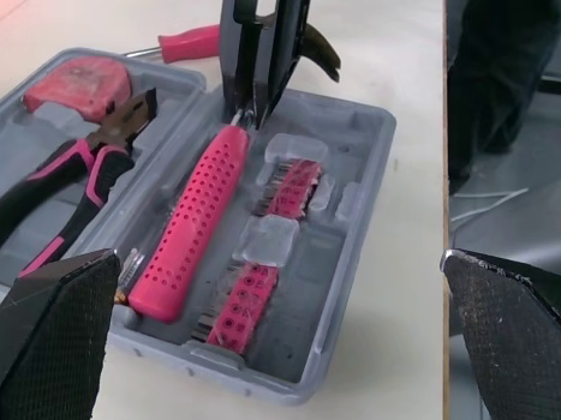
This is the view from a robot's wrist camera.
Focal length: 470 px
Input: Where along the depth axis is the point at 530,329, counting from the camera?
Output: Roughly 7.6 centimetres from the viewpoint.
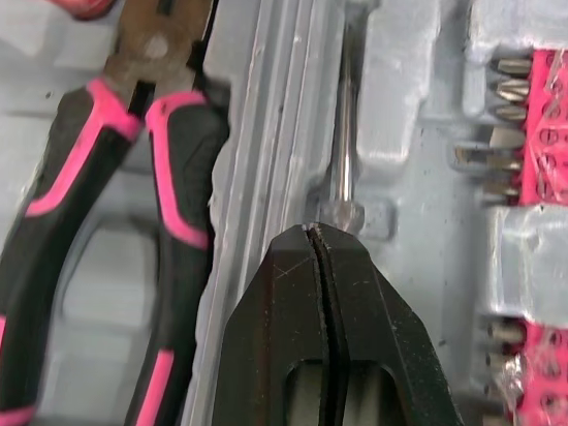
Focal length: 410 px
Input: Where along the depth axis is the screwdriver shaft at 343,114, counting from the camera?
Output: Roughly 12.0 centimetres from the viewpoint.
